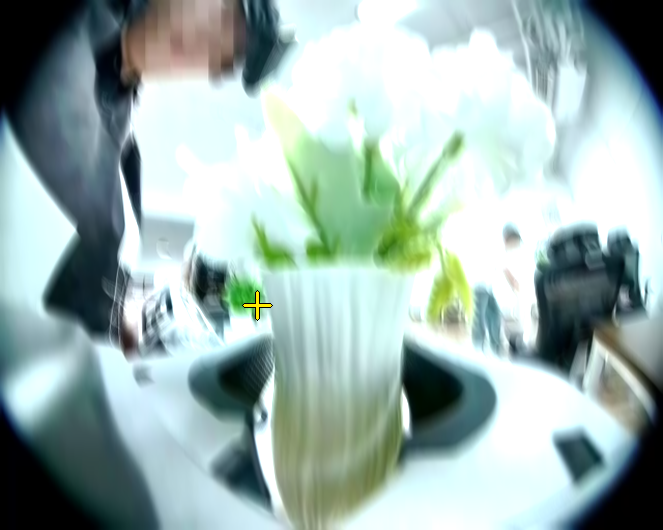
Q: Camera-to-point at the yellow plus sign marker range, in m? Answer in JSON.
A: {"estimate_m": 0.593}
